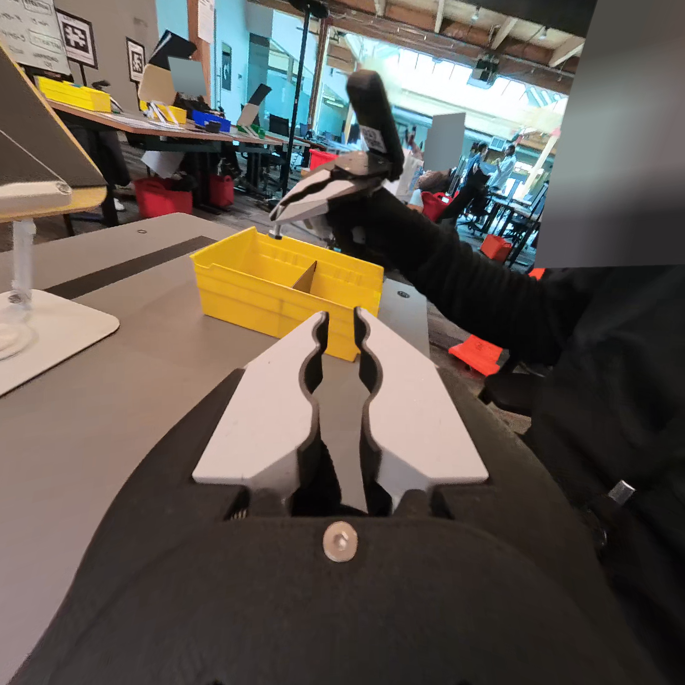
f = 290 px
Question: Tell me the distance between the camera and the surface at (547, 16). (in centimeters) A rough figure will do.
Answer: 288 centimetres

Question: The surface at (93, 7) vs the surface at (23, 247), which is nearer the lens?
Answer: the surface at (23, 247)

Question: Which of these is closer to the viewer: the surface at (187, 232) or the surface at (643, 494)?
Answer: the surface at (643, 494)

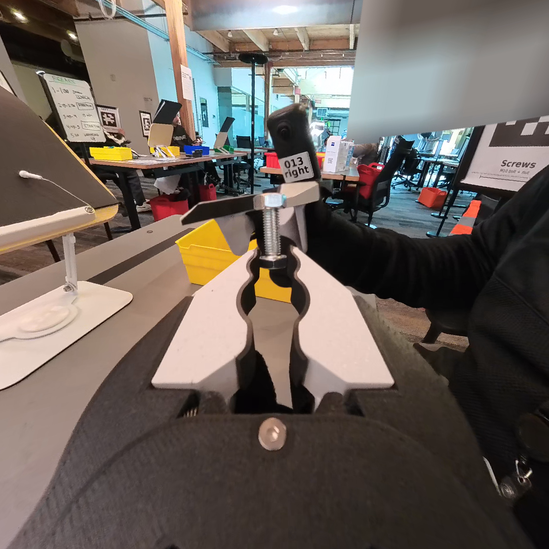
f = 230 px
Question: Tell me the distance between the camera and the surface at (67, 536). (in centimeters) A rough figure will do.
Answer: 4 centimetres

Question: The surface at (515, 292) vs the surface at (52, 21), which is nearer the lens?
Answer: the surface at (515, 292)

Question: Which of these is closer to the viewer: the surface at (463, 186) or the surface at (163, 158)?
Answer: the surface at (463, 186)

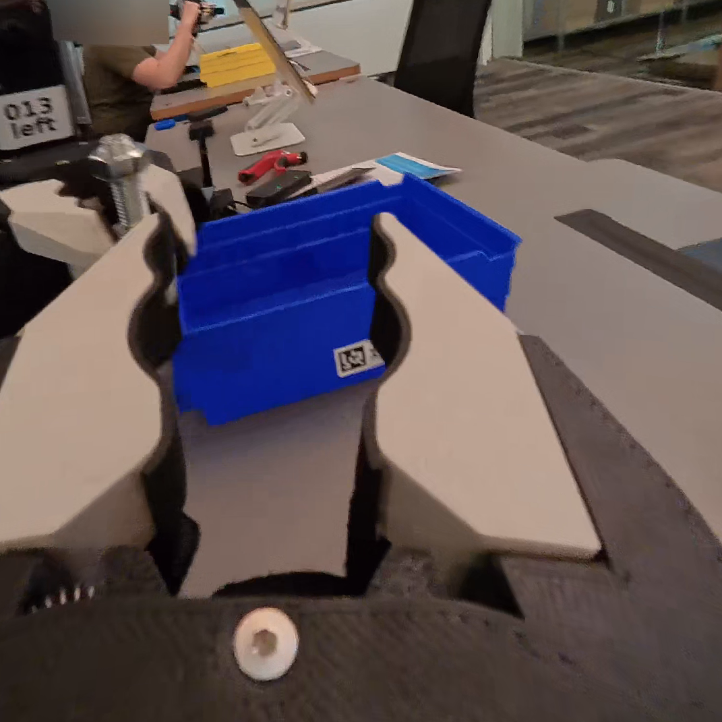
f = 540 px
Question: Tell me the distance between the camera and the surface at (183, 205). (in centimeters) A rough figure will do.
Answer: 20 centimetres

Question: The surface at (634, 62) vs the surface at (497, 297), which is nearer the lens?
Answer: the surface at (497, 297)

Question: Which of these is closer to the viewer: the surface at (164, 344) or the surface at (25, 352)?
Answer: the surface at (25, 352)

